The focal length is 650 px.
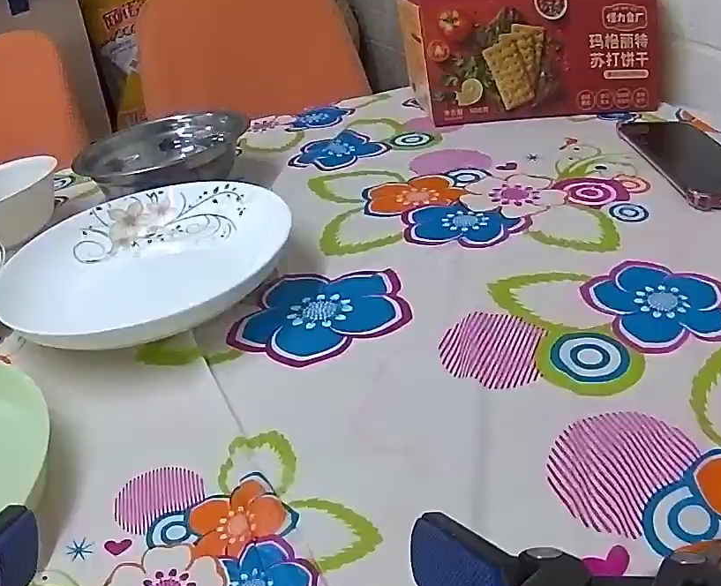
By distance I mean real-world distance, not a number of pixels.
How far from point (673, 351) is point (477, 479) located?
120 mm

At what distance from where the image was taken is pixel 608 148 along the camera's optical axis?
49.2 cm

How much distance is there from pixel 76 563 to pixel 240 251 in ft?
0.718

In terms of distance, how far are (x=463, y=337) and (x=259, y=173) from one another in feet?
0.916

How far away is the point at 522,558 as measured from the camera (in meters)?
0.096

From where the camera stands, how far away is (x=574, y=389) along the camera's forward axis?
10.39 inches

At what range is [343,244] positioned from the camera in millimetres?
397

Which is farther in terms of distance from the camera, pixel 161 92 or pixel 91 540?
pixel 161 92

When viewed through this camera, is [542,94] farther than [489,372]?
Yes

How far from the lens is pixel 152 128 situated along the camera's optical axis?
52.8 centimetres

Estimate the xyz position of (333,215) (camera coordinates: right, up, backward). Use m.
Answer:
(-0.017, 0.051, -0.432)

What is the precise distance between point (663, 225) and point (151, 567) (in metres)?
0.342

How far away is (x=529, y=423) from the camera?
0.819 ft

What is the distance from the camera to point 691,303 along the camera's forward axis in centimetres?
30.7

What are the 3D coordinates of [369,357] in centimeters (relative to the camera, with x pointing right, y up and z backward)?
(0.4, -2.9, -29.8)

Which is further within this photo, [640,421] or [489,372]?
[489,372]

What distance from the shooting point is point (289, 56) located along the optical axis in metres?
1.051

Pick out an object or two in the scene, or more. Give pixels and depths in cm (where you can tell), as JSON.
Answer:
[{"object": "steel bowl", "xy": [161, 150]}, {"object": "red cracker box", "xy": [532, 35], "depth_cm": 53.2}, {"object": "phone", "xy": [700, 163], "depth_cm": 43.6}]
